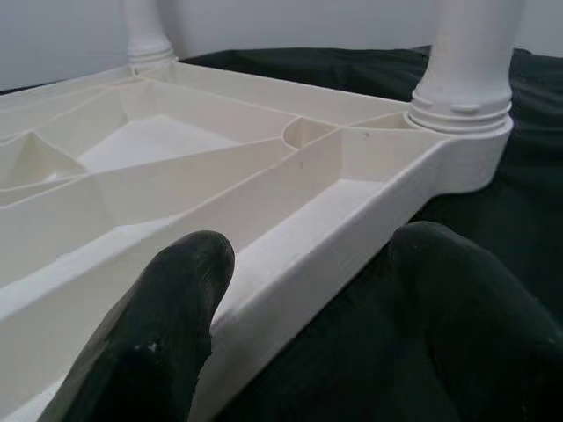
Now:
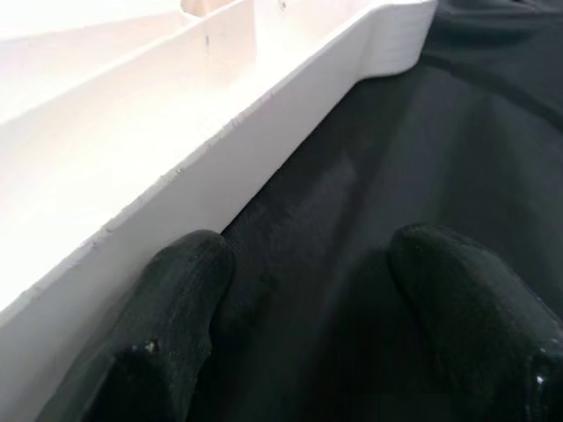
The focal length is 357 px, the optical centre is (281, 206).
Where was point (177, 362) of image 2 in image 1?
on the gripper
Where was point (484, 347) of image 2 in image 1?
on the gripper
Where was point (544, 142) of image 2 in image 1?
out of view
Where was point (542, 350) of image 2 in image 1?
on the gripper
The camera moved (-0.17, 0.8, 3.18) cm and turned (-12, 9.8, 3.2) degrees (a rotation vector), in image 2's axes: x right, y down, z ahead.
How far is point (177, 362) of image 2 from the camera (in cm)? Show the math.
Match in image 1: it moves with the camera, so can't triangulate
Estimated depth ≈ 6.1 cm
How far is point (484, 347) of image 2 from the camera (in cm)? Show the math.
Match in image 1: it moves with the camera, so can't triangulate
Estimated depth ≈ 6.0 cm
